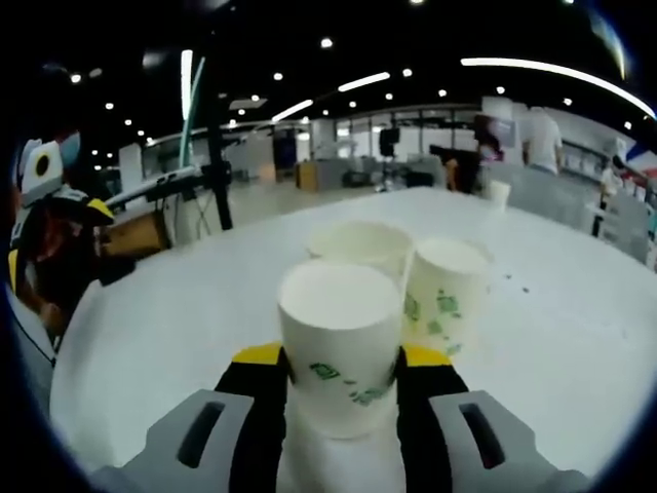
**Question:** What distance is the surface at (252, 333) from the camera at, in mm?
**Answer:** 171 millimetres

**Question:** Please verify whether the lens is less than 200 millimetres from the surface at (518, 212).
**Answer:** No

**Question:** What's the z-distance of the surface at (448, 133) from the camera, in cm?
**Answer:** 421.9 centimetres

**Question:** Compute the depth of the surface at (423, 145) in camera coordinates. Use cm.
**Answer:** 470.2 centimetres

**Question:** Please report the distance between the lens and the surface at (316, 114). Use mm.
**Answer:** 4981 millimetres

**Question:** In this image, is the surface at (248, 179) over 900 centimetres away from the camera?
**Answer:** No

